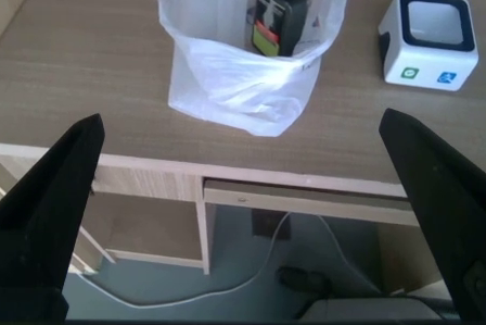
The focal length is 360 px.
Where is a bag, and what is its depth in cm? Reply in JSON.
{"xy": [242, 89], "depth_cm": 35.4}
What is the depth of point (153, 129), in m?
0.417
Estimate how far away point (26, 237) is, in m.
0.081
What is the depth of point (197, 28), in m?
0.470
